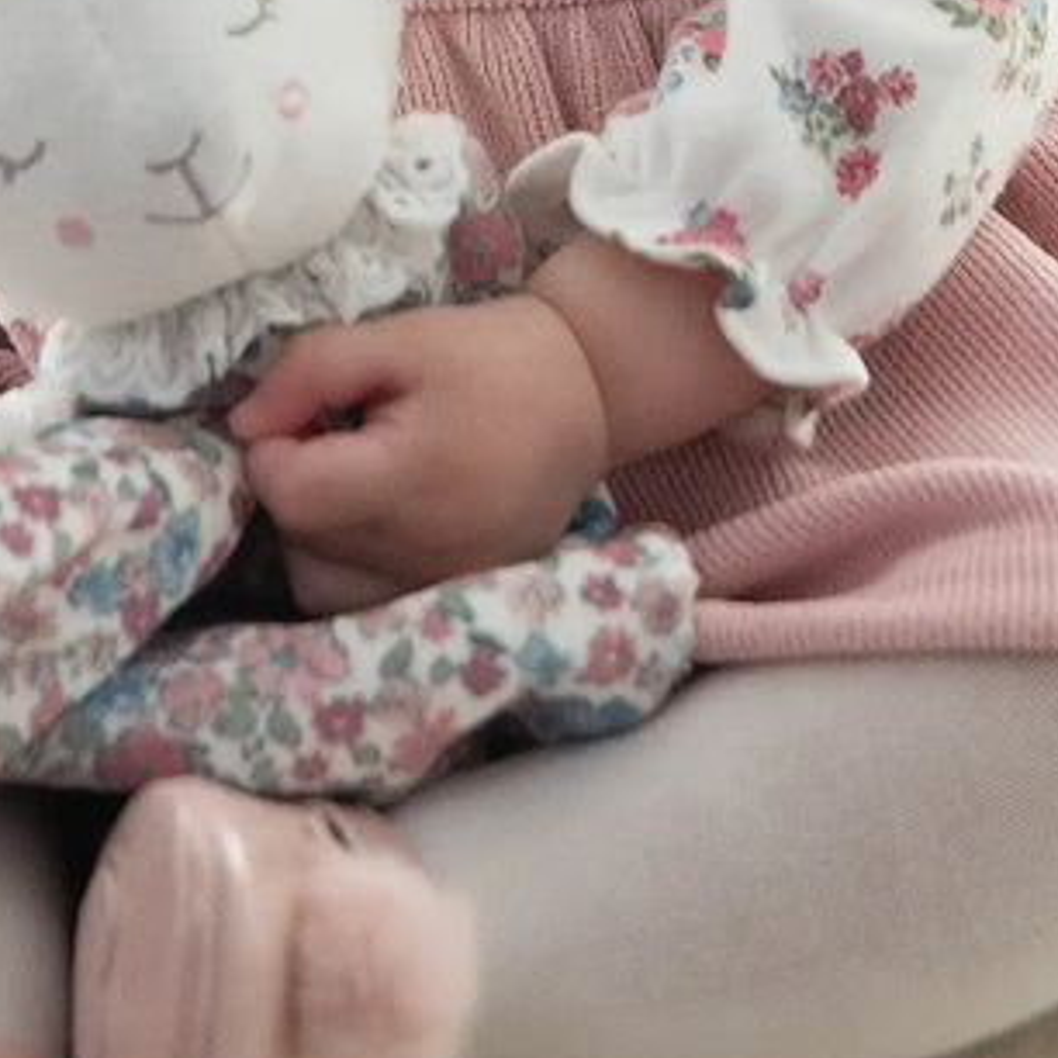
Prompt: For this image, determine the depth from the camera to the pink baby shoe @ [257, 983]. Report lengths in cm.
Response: 79.2 centimeters

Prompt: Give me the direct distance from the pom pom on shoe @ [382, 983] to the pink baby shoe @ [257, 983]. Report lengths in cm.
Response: 2.3 centimeters

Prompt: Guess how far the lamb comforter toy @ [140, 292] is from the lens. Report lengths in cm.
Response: 86.9 centimeters

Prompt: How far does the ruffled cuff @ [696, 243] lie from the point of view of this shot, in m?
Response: 0.905 meters

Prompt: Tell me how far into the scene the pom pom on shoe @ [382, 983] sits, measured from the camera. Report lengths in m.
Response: 0.802 meters

